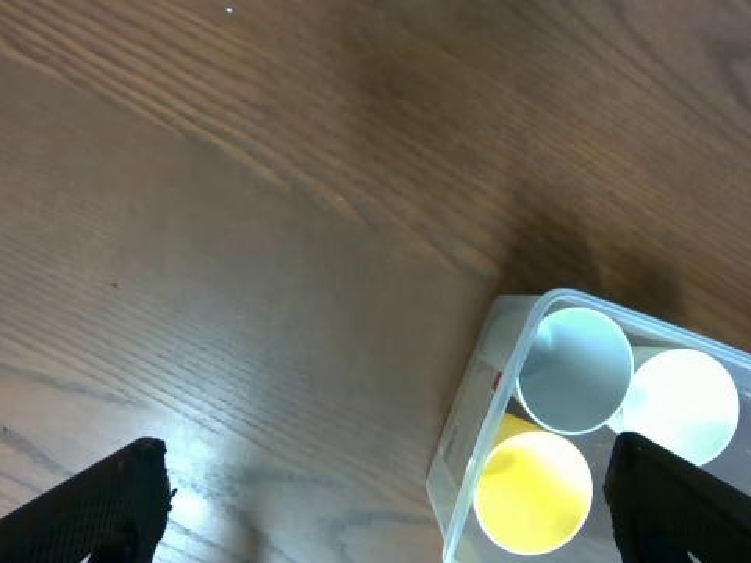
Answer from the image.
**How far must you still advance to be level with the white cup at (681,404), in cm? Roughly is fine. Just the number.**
19

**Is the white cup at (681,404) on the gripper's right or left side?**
right

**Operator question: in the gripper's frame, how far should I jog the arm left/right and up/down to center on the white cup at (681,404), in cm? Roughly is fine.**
right by 19, down by 14

